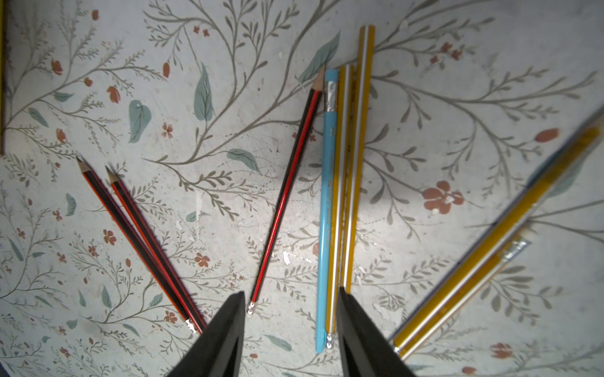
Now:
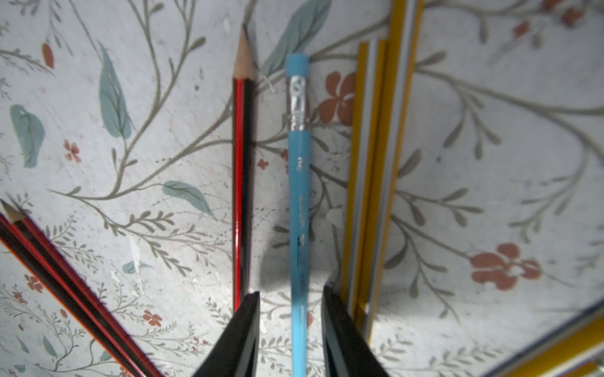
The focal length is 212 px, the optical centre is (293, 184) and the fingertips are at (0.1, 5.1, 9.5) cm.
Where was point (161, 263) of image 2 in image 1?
[217, 210]
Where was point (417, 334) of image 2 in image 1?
[394, 253]
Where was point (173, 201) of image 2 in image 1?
[233, 163]
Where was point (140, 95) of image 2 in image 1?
[222, 93]
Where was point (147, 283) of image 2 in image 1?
[203, 228]
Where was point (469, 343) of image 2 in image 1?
[427, 257]
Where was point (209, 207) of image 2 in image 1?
[257, 166]
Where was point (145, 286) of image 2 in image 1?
[201, 232]
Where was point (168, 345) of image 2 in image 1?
[211, 283]
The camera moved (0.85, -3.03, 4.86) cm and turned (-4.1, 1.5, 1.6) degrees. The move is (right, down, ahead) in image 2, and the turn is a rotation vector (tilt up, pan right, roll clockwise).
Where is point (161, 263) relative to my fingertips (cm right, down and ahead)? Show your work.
In image 1: (217, 210)
Lens distortion: small
With the camera's turn undone = (217, 210) rotated by (4.1, -1.5, -1.6) degrees = (212, 197)
Shift in y = 197 - 263 = -66 px
Pixels from centre = 197 - 184 = 13 px
Depth = (focal length × move down - pixels from centre × move ahead) / shift = (212 × (-3.03) - 13 × 4.86) / (-66) = (-642.36 - 63.18) / (-66) = -705.54 / (-66) = 10.7 cm
Right of the camera ≈ -6.6 cm
Down from the camera ≈ 3.7 cm
From the fingertips = (right, down, depth) - fingertips = (-6.6, 3.7, 10.7) - (0.1, 5.1, 9.5) = (-6.7, -1.4, 1.2) cm
Between the fingers? no
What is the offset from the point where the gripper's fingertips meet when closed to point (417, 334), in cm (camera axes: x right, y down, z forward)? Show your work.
In image 1: (394, 253)
Lens distortion: small
With the camera's turn undone = (394, 253) rotated by (4.1, -1.5, -1.6) degrees = (387, 233)
Shift in y = 233 - 334 = -101 px
Pixels from centre = 233 - 184 = 49 px
Depth = (focal length × move down - pixels from centre × move ahead) / shift = (212 × (-3.03) - 49 × 4.86) / (-101) = (-642.36 - 238.14) / (-101) = -880.5 / (-101) = 8.7 cm
Right of the camera ≈ 5.2 cm
Down from the camera ≈ 5.8 cm
From the fingertips = (right, down, depth) - fingertips = (5.2, 5.8, 8.7) - (0.1, 5.1, 9.5) = (5.1, 0.7, -0.8) cm
Between the fingers? no
